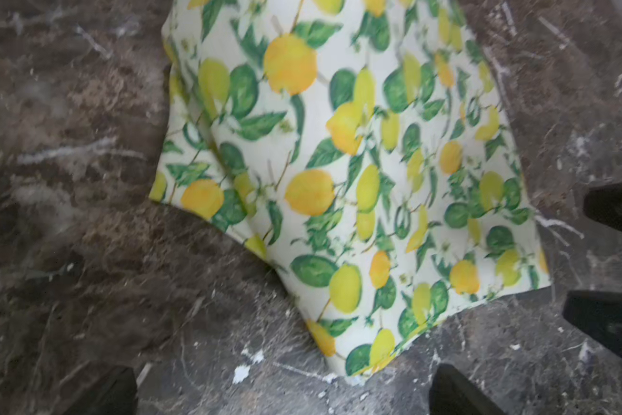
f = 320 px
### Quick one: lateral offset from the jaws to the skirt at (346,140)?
Best guess: 33 mm to the right.

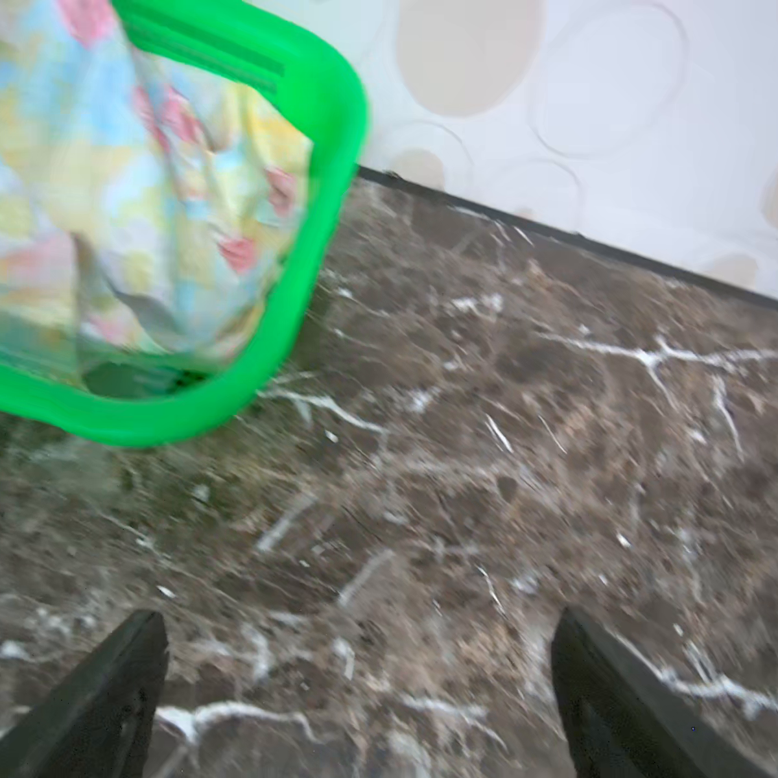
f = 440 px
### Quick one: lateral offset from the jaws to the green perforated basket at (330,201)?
Best guess: 10 mm to the left.

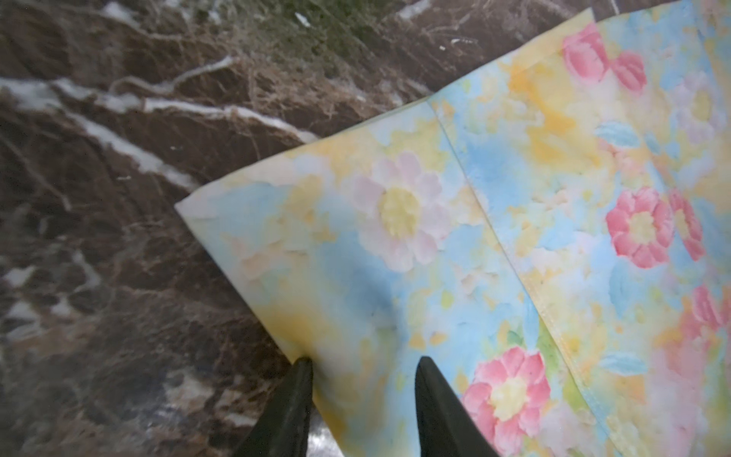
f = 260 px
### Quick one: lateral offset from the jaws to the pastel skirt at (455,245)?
Best guess: 45 mm to the right.

